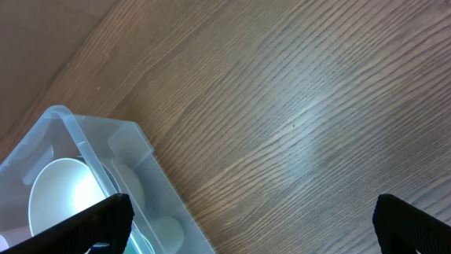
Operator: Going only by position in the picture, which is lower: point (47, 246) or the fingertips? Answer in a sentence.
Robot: In the picture, point (47, 246) appears lower than the fingertips.
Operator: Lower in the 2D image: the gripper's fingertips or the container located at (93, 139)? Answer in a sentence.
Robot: The gripper's fingertips are lower in the 2D image.
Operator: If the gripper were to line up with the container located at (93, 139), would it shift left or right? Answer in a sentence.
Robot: With respect to the fingers, the container is located on the left.
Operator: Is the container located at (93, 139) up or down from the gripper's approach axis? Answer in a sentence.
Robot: In the tool frame, the vertical direction toward the container located at (93, 139) is down.
